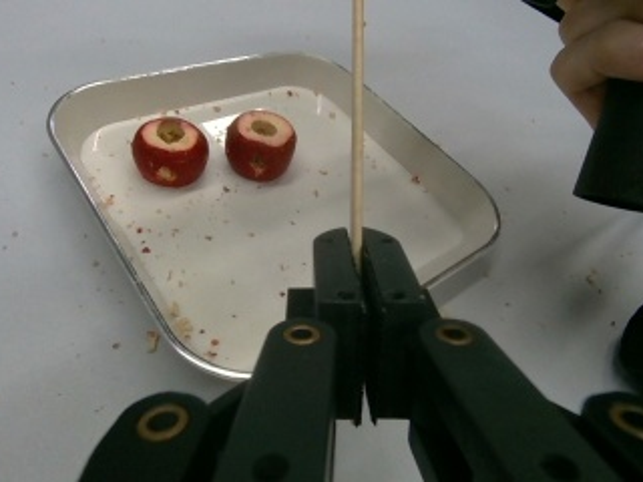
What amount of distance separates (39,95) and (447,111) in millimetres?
225

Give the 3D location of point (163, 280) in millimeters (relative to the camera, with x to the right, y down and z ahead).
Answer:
(-54, 14, 149)

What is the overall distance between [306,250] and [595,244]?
15.4cm

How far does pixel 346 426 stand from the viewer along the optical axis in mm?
135

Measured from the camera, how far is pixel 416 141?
0.706 ft

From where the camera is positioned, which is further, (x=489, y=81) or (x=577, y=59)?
(x=489, y=81)

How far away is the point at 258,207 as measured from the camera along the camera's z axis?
18.0 cm

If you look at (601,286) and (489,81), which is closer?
(601,286)

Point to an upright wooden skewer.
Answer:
(358,121)

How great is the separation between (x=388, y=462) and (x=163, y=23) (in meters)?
0.267

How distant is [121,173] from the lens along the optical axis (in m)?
0.175

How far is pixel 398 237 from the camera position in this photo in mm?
189

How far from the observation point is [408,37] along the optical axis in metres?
0.336

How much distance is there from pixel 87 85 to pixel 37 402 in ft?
0.417

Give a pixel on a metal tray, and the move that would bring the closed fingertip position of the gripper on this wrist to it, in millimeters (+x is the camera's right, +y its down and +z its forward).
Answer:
(475, 205), offset (63, -23, 85)

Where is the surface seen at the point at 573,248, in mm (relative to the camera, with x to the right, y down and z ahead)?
(124, 3, 218)

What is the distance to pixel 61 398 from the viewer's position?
0.120 meters

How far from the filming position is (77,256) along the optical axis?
0.150 metres

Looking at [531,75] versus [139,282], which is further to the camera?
[531,75]
